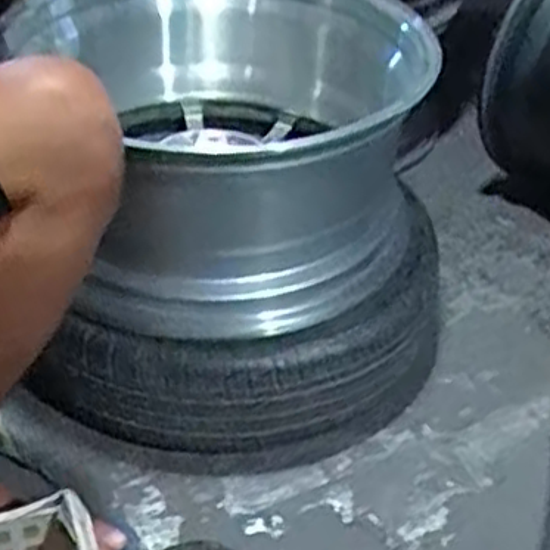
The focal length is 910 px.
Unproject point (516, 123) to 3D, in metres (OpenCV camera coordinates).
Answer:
(0.343, -0.215, 1.337)

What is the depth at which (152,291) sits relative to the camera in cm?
91.8

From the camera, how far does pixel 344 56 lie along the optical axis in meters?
1.050

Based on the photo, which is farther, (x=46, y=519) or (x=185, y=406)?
(x=185, y=406)

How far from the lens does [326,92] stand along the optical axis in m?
1.081

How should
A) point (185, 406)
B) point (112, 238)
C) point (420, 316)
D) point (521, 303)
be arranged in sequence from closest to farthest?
point (112, 238) < point (185, 406) < point (420, 316) < point (521, 303)

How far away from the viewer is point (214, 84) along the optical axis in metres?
1.095

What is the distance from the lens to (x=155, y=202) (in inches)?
32.79

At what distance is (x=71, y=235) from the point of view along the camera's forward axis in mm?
752

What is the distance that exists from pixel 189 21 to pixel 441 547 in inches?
25.80

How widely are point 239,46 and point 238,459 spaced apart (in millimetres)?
474

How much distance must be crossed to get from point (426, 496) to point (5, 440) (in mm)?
477

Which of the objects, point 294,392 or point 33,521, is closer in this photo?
point 33,521

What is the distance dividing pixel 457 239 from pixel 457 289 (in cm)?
11.5

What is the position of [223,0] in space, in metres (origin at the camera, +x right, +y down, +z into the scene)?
(-0.057, -0.301, 1.019)

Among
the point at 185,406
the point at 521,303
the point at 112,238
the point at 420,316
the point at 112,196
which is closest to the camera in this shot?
the point at 112,196

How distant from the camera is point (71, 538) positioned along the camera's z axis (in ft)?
2.501

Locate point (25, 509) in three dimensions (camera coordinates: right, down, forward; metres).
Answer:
(-0.215, 0.203, 0.767)

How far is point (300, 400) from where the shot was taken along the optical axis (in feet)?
3.157

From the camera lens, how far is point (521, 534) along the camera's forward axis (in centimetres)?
93.7

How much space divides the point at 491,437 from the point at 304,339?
10.39 inches

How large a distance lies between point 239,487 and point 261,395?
11.2 cm
